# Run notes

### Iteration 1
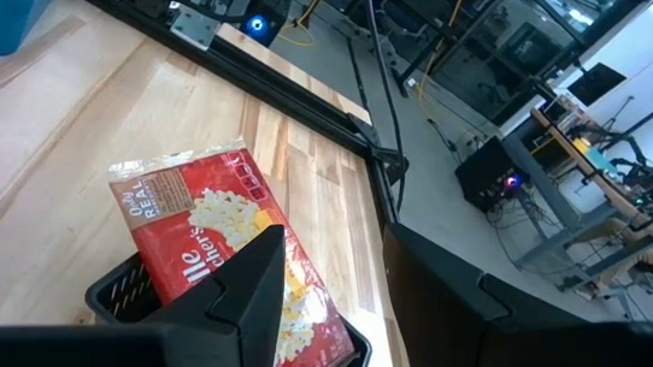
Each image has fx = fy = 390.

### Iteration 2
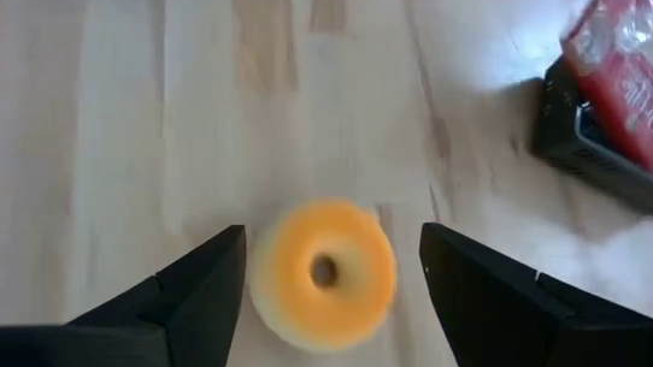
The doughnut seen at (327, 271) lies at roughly 0.22 m from the camera.
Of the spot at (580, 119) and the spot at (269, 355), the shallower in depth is the spot at (269, 355).
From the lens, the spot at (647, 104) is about 0.28 m away.

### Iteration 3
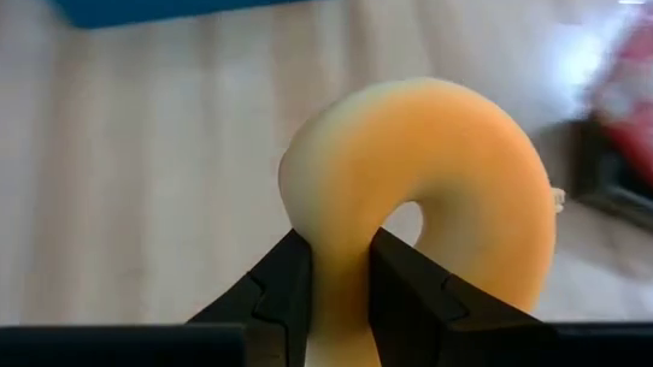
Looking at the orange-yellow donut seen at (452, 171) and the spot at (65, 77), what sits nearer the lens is the orange-yellow donut seen at (452, 171).
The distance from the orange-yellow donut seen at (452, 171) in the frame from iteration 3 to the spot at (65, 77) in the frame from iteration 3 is 0.29 m.
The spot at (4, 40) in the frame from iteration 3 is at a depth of 0.28 m.
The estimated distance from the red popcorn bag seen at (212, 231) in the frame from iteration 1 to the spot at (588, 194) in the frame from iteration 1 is 3.40 m.
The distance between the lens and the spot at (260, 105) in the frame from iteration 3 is 0.30 m.
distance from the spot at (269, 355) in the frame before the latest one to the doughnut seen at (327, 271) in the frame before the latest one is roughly 0.06 m
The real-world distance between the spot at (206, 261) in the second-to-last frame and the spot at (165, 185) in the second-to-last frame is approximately 0.16 m.
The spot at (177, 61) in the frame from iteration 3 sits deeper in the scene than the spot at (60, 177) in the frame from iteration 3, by 0.04 m.
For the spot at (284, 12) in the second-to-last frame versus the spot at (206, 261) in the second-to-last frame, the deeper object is the spot at (284, 12) in the second-to-last frame.
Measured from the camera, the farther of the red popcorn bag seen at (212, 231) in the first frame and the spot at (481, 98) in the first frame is the spot at (481, 98) in the first frame.
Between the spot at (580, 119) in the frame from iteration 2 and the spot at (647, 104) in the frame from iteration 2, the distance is 0.05 m.
